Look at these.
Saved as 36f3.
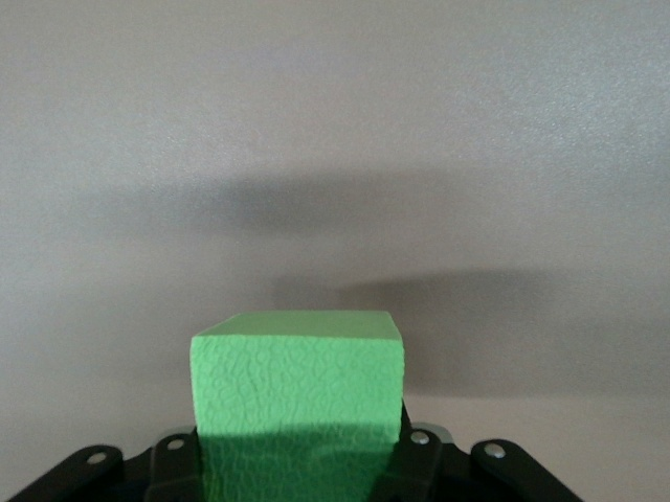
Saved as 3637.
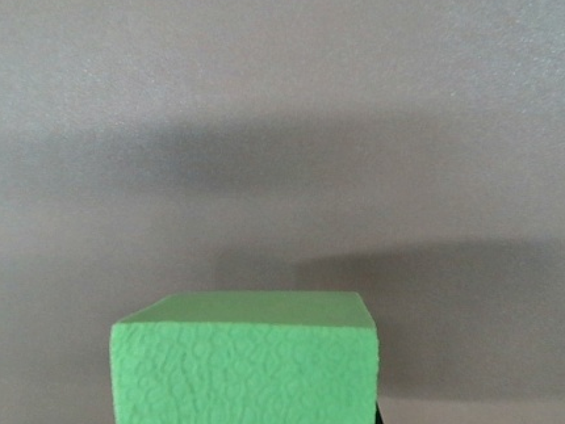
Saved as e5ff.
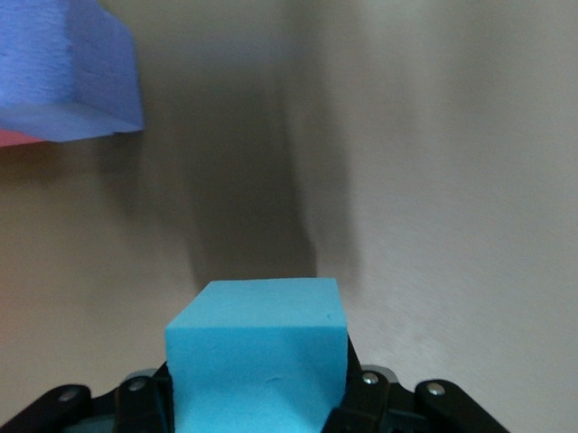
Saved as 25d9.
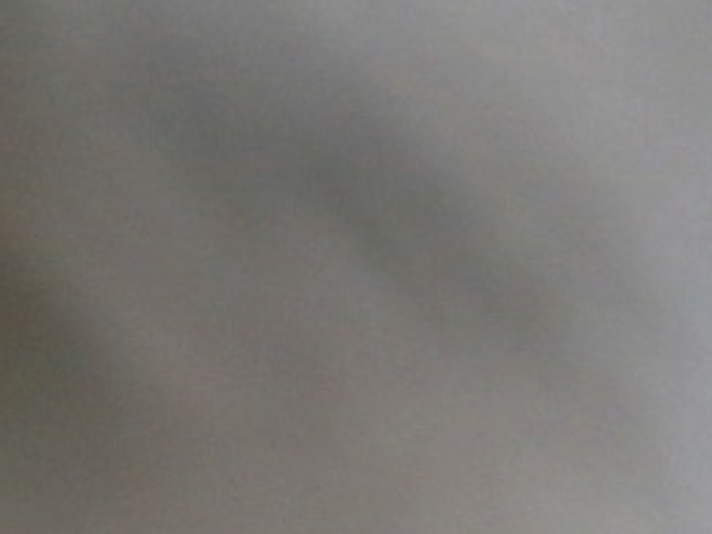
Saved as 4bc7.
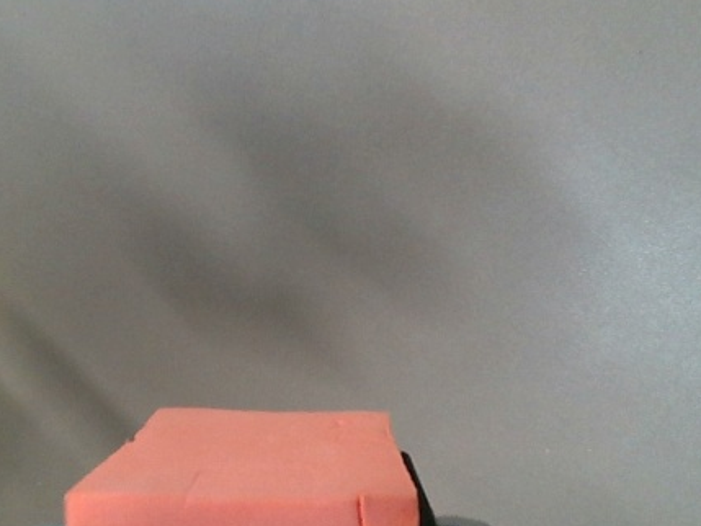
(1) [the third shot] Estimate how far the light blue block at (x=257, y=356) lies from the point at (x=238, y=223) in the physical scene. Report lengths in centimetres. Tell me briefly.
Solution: Just about 10.7 cm.
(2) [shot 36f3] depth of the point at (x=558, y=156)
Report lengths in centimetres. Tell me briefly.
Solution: Depth: 17.7 cm.
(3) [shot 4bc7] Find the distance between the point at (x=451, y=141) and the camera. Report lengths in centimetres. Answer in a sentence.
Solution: Its depth is about 29.5 cm.
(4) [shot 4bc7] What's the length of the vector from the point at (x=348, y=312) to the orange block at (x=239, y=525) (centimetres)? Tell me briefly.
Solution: Roughly 21.1 cm.
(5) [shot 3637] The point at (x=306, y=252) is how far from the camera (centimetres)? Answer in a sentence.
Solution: I'd estimate 21.1 cm.
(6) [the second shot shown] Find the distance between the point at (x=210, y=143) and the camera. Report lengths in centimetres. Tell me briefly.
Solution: Approximately 21.2 cm.
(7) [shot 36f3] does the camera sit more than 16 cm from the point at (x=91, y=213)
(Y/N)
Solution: Y
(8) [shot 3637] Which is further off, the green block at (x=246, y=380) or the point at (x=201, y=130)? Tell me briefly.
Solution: Probably the point at (x=201, y=130).
